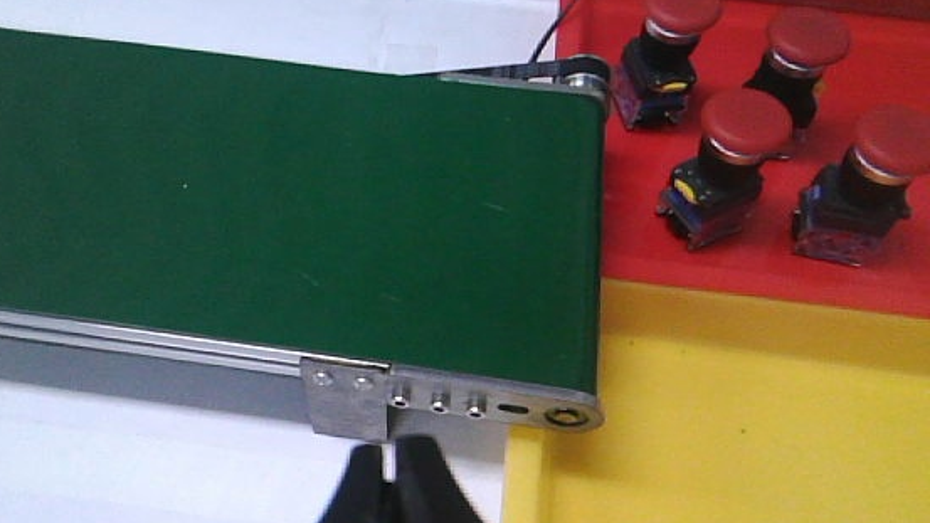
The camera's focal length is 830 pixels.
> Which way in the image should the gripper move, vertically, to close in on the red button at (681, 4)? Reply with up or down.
up
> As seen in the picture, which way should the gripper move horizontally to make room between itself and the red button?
left
